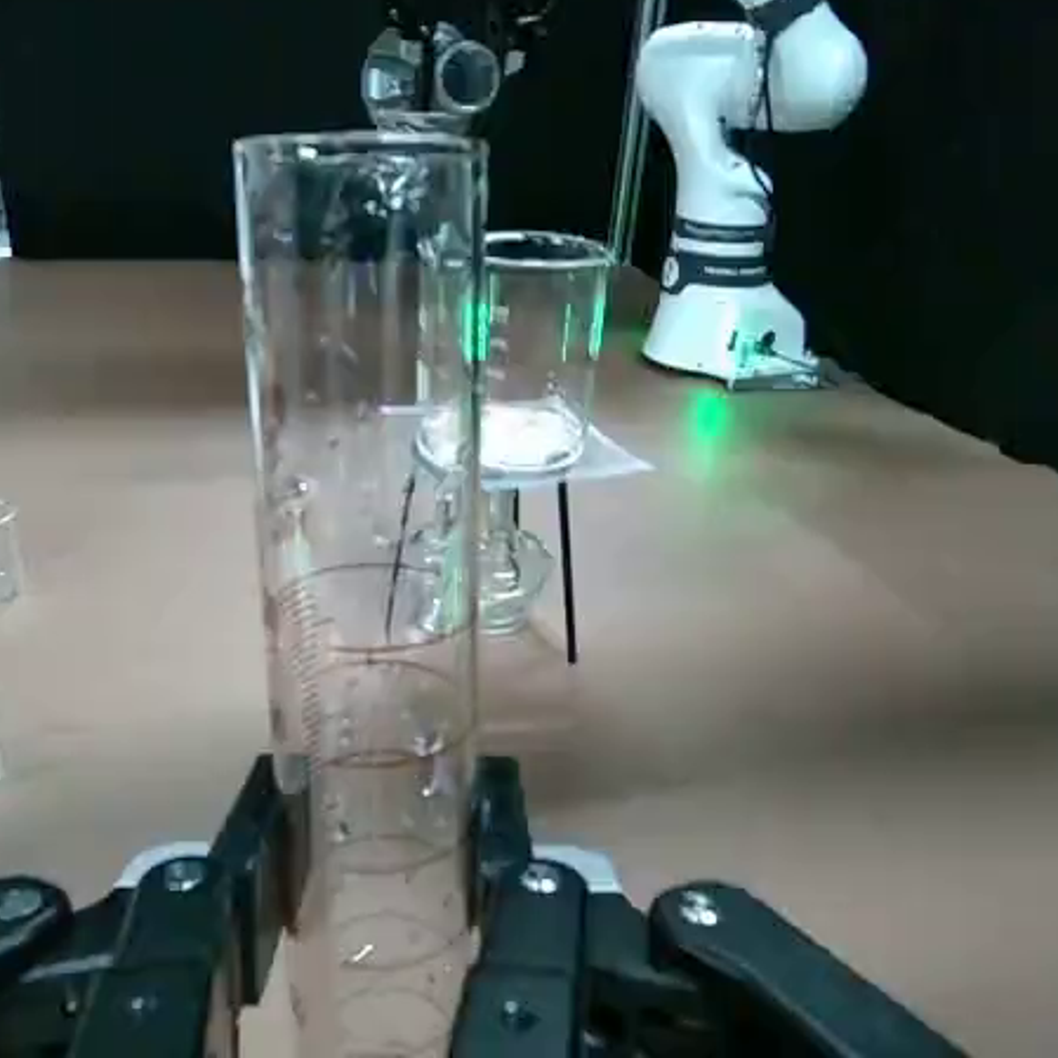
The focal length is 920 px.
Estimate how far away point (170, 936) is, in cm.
9.6
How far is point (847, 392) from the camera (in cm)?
110.2
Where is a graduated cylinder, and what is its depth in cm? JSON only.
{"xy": [361, 587], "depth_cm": 11.9}
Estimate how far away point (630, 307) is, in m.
1.44
